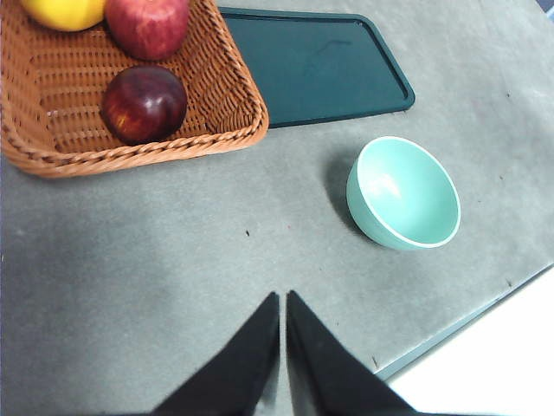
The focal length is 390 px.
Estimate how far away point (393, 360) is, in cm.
35.7
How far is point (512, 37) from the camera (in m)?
0.773
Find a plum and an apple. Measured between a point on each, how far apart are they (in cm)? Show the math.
Plum: pixel (144, 104), depth ≈ 29.2 cm
Apple: pixel (148, 26), depth ≈ 32.6 cm
Gap in the image plane ≈ 7.3 cm
Depth gap = 32.6 - 29.2 = 3.4 cm
Total distance = √(gap in the image plane² + depth gap²) = √(7.3² + 3.4²) = 8.1 cm
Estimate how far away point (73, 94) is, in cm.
33.2
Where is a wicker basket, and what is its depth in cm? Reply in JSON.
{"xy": [227, 87], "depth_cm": 35.7}
